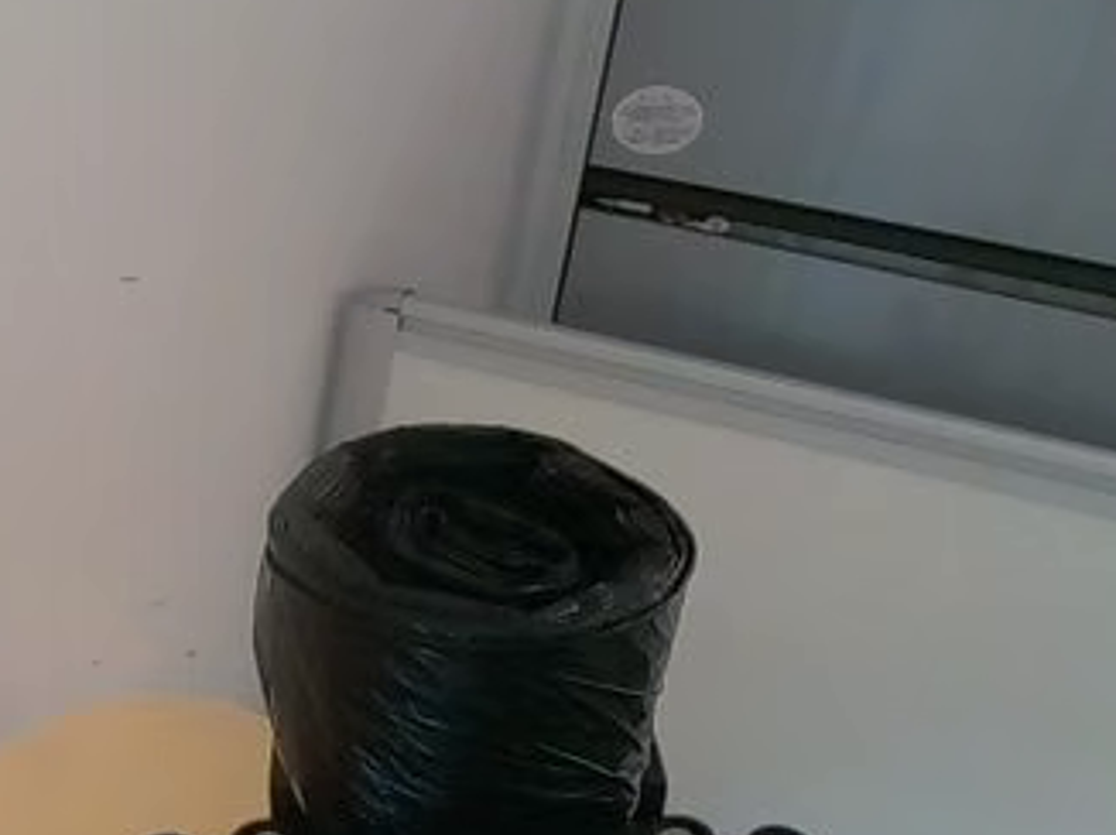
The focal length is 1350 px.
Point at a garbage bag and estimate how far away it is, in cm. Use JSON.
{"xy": [470, 696], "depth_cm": 14.1}
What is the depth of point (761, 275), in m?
1.09
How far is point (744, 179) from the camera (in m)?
1.06
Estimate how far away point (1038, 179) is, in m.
1.02
